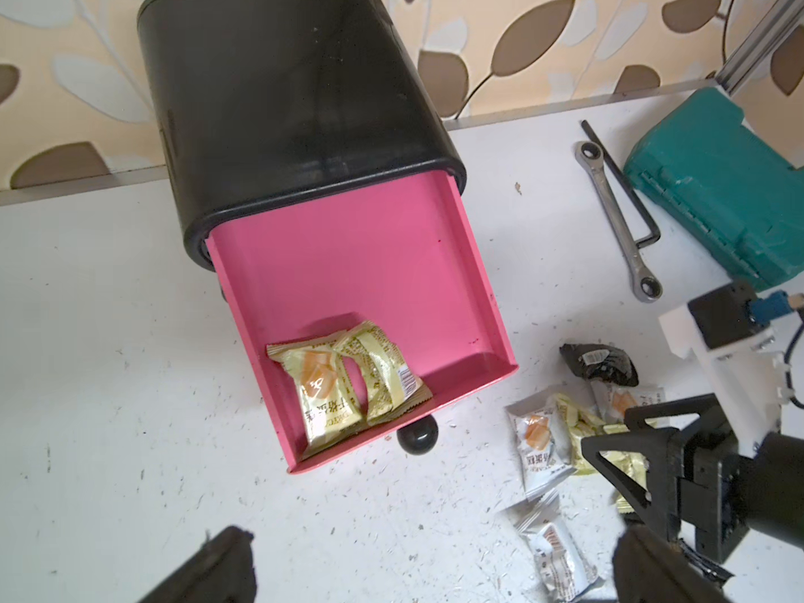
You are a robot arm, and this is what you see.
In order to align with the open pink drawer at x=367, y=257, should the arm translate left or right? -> left
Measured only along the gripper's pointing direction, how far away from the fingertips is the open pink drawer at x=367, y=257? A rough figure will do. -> 22cm
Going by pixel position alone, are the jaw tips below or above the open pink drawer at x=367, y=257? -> below
